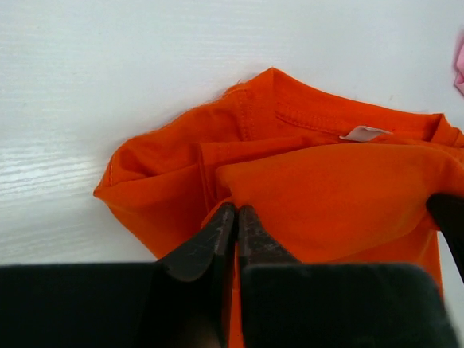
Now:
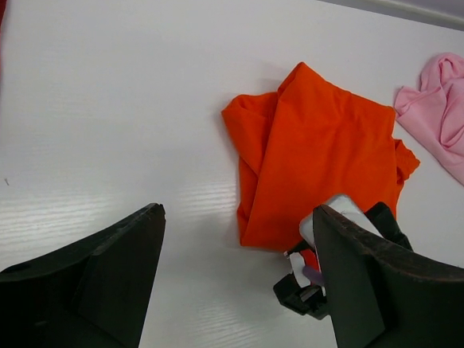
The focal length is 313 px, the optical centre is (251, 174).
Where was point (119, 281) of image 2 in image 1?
on the gripper
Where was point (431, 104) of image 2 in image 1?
out of view
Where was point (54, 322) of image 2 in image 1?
on the gripper
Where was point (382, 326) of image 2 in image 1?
on the gripper
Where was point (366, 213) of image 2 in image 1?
out of view
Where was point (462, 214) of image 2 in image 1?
out of view
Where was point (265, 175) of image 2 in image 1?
hidden
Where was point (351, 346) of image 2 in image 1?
on the gripper
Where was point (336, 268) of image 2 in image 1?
on the gripper
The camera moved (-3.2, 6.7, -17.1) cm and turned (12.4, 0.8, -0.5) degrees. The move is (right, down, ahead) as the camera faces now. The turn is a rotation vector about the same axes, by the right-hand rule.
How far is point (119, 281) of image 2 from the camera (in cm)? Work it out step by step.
Match in image 1: it moves with the camera, so can't triangulate
Depth ≈ 9.9 cm
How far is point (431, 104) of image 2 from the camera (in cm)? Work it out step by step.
Match in image 1: out of view, so can't triangulate
Depth ≈ 48.1 cm
